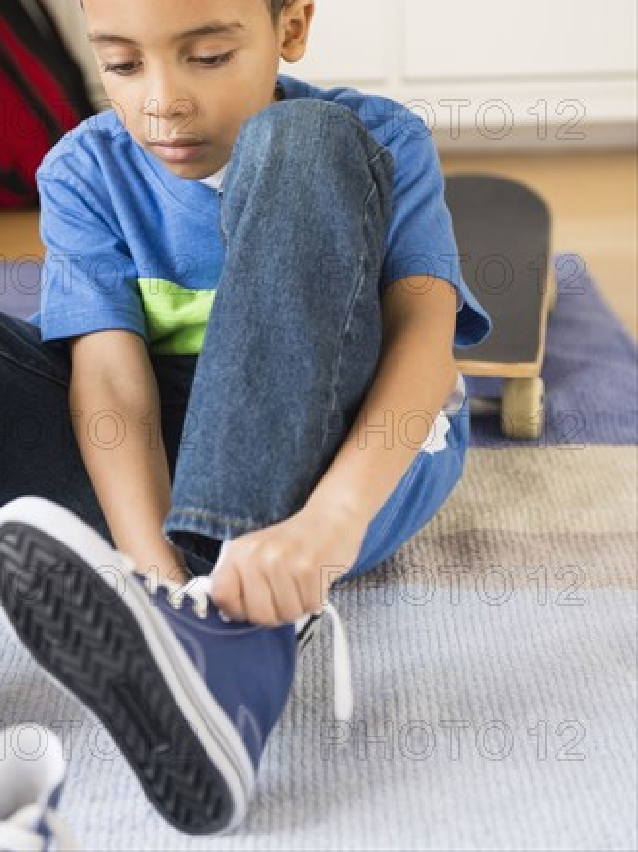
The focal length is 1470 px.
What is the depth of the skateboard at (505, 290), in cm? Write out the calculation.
Edges: (497, 176), (517, 439)
Physical size ≈ 30.1 cm
Apparent size = √((517 − 497)² + (439 − 176)²) = 264 px
Depth = focal length × physical size ÷ apparent size = 1470 × 30.1 ÷ 264 = 167.6 cm
